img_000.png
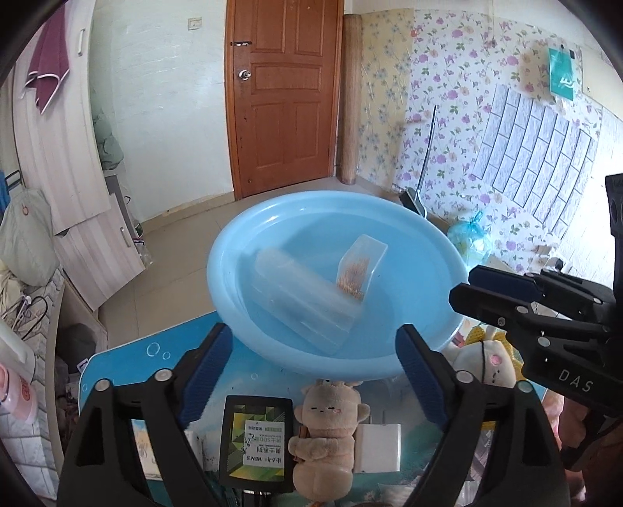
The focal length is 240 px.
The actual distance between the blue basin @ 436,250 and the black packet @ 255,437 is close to 260 mm.
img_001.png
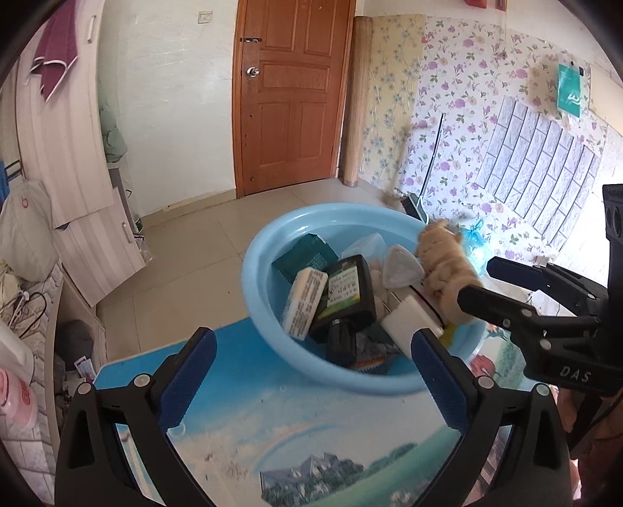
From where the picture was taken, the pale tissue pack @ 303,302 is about 207 mm away.
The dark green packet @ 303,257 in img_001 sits 281 mm from the camera.
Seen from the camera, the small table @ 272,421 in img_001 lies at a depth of 191 mm.
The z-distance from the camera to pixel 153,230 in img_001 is 1293 mm.
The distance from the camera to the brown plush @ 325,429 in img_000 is 143 mm.
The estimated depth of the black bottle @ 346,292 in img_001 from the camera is 211 mm.
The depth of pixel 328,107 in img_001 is 1564 mm.
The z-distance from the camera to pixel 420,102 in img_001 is 1184 mm.
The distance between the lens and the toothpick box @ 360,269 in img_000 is 211 mm.
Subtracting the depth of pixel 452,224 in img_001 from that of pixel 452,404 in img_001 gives -1288 mm.
